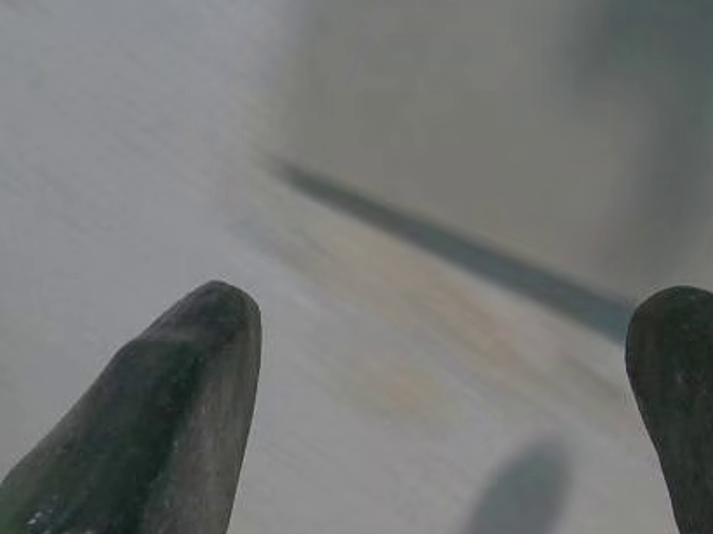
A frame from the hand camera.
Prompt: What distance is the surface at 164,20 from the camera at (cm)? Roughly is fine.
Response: Roughly 20 cm.

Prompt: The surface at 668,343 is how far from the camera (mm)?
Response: About 88 mm from the camera.

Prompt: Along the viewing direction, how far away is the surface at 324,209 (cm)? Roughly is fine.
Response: Close to 18 cm.

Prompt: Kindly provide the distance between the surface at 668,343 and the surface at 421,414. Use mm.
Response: About 94 mm, straight-line.

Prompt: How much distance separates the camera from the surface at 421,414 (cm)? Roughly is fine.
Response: It's 17 cm away.

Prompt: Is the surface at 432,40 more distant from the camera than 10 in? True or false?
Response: False

